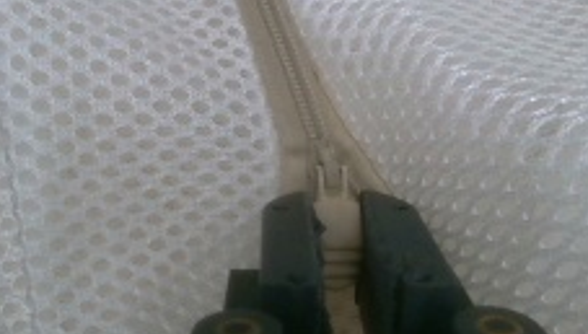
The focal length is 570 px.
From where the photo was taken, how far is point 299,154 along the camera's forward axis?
0.321 feet

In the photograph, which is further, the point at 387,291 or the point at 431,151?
the point at 431,151

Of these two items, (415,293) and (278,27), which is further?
(278,27)

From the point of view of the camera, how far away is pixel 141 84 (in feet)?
0.322

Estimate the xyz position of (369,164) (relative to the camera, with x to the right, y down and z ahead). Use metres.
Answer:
(0.013, 0.000, 0.099)

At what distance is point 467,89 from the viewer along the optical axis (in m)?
0.096

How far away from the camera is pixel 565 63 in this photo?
98 millimetres

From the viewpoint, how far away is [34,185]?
3.66 inches

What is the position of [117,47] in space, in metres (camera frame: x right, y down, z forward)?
(-0.031, -0.021, 0.099)

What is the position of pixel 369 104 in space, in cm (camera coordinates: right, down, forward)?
(1.3, -1.1, 10.0)

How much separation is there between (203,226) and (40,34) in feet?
0.145

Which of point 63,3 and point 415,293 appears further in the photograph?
point 63,3

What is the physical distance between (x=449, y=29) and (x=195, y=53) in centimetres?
4.5

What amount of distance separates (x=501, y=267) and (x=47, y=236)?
0.073 meters

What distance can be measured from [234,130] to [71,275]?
0.036m

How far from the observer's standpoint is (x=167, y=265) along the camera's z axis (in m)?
0.091

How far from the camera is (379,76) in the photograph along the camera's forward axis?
0.101 meters

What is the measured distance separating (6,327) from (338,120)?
0.215 ft

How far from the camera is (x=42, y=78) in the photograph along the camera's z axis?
0.096 meters

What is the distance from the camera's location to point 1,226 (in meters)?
0.092

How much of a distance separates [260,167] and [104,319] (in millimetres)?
36
